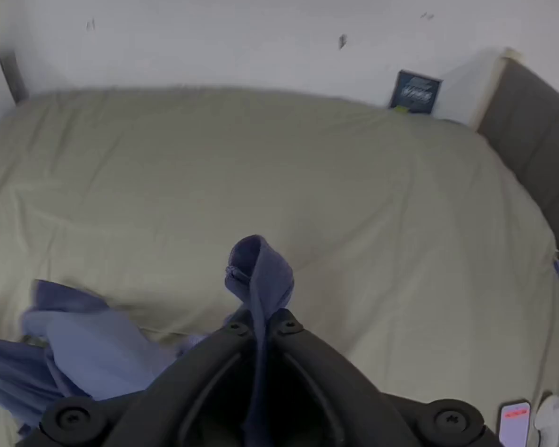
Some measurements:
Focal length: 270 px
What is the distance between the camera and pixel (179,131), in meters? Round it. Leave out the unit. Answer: 0.63
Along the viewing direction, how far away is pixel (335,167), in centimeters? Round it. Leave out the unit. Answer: 57
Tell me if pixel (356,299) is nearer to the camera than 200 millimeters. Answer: No.
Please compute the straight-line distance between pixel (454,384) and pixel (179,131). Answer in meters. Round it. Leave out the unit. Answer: 0.78
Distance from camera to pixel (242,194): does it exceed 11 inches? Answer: Yes.
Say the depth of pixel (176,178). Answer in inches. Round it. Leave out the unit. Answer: 21
